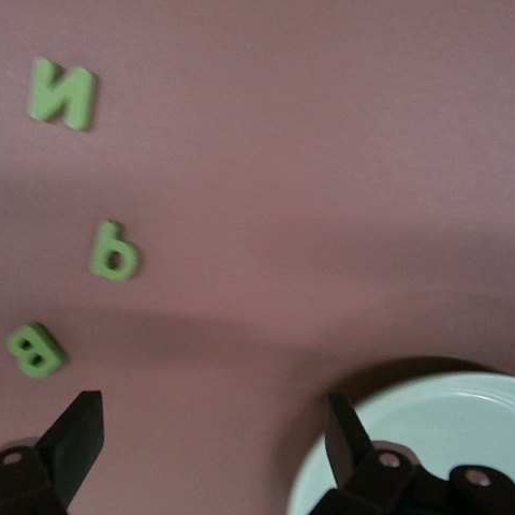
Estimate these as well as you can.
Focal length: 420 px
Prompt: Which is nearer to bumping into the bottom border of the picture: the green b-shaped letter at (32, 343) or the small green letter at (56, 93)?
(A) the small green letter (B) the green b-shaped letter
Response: (B)

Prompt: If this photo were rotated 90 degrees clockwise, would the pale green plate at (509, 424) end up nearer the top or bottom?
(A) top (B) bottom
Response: (B)

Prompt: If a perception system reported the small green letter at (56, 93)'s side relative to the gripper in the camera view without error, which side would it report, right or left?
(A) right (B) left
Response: (B)

